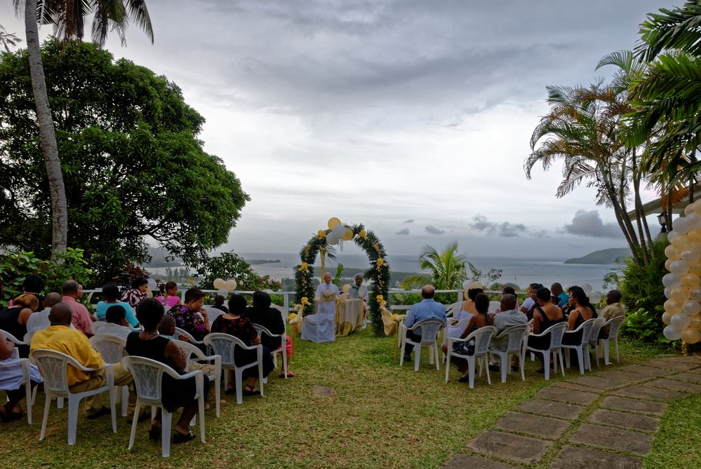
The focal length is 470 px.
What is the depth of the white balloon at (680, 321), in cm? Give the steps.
Edges: (670, 320), (690, 320)
True size ≈ 31.4 cm
Size in pixels = 690 - 670 = 20 px
Depth = focal length × true size / size in pixels = 470 × 31.4 / 20 = 737.9 cm
